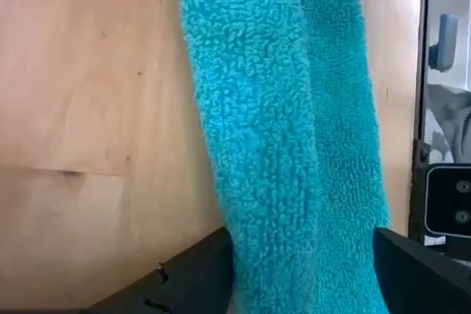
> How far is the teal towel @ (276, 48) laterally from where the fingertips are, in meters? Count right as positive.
-0.009
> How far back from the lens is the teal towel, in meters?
0.088
